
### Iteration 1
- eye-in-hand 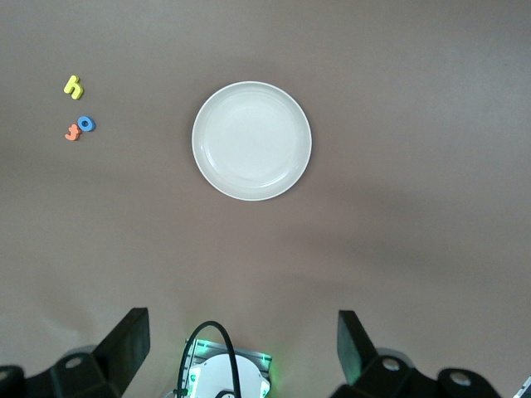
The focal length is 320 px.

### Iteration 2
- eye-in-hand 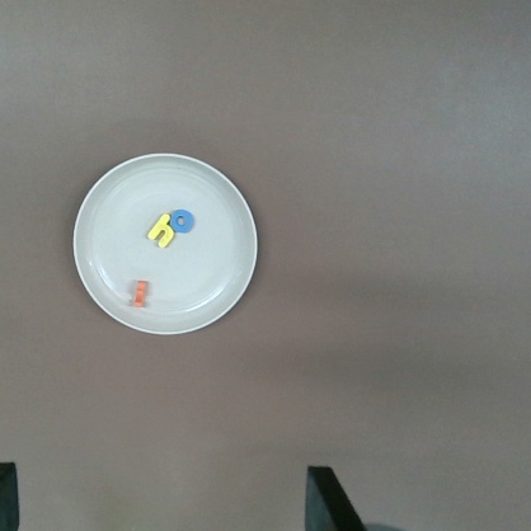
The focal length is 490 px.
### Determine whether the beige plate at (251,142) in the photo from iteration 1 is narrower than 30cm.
Yes

